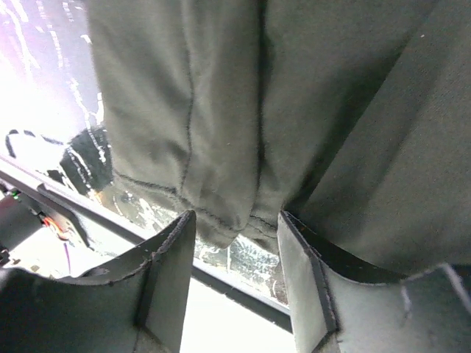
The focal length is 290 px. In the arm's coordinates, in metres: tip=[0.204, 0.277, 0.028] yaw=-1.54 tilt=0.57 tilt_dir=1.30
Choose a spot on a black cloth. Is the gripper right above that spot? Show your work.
Black cloth: at (322, 110)
Going straight down, the gripper lands at: (240, 210)
Offset right in the image ≈ 0.031 m
Offset up in the image ≈ 0.062 m
Image right, in the arm's axes = (cos(yaw), sin(yaw)) = (cos(-1.54), sin(-1.54)) = (0.031, -1.000)
Image up, in the arm's axes = (-sin(yaw), cos(yaw)) = (1.000, 0.031)
Move = offset right × image right + offset up × image up = 0.031 × (0.031, -1.000) + 0.062 × (1.000, 0.031) = (0.063, -0.029) m
Goal = tip + move = (0.204, 0.277) + (0.063, -0.029) = (0.267, 0.248) m
Length of the move = √(0.063² + (-0.029)²) = 0.069 m
Lined up (within 0.02 m)? 0.069 ≥ 0.02, so no
